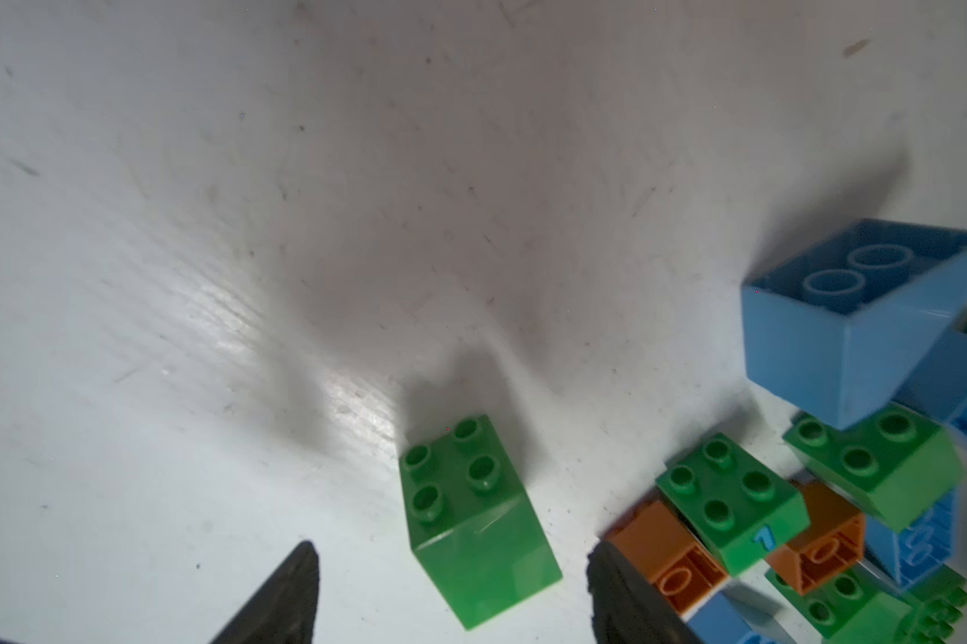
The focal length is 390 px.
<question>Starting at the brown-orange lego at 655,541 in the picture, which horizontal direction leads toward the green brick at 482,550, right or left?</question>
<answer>left</answer>
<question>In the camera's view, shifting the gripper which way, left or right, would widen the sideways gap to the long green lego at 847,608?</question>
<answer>left</answer>
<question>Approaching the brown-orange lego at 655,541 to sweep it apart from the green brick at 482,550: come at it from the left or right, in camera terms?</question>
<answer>left</answer>
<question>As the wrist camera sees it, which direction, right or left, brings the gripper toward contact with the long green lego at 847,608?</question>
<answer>right</answer>
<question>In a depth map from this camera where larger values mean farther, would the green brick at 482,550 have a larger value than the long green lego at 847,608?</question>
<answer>no</answer>
